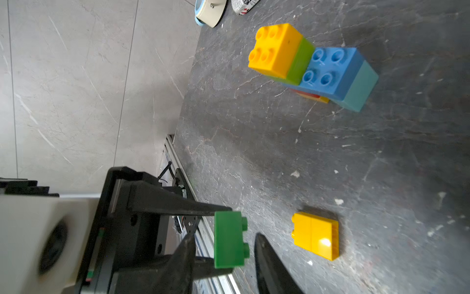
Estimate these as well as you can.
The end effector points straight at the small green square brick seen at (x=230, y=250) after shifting 0.2 centimeters right and 1.9 centimeters down.
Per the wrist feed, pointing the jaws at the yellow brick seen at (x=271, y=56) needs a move up.
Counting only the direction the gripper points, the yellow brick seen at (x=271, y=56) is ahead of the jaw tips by 8.3 centimeters.
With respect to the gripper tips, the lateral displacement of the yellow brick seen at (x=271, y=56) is 3.5 centimeters right.
